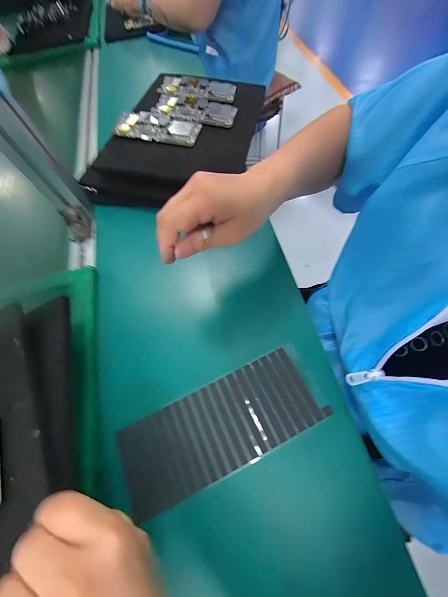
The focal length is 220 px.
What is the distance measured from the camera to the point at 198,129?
400 millimetres

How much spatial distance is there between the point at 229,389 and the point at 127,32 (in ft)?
3.363

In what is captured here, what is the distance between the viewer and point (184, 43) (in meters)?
0.605

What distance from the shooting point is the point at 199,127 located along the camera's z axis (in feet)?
1.322

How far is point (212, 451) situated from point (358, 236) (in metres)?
0.294

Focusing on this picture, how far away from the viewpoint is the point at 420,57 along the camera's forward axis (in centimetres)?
143.0

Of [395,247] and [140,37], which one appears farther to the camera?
[140,37]

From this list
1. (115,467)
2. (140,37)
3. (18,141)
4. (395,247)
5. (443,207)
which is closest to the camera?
(443,207)

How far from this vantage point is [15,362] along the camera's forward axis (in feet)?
0.732

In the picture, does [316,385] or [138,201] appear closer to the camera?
[316,385]

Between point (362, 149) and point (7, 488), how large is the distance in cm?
47.2

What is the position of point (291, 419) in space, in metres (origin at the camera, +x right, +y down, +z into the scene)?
(0.078, 0.140, 0.256)

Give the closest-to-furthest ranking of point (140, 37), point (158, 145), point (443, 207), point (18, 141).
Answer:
1. point (443, 207)
2. point (18, 141)
3. point (158, 145)
4. point (140, 37)

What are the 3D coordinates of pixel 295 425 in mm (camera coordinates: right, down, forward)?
(82, 145, 252)

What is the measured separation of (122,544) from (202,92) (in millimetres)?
644

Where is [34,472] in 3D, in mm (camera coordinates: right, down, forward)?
(-152, 139, 177)

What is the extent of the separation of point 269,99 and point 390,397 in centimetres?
114.2

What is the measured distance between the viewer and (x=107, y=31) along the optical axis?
2.299 feet

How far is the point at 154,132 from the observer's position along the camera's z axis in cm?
38.9

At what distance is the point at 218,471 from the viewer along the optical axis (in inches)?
9.59

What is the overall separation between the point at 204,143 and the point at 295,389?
42.0 centimetres

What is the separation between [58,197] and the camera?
341mm

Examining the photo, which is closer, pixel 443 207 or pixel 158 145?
pixel 443 207
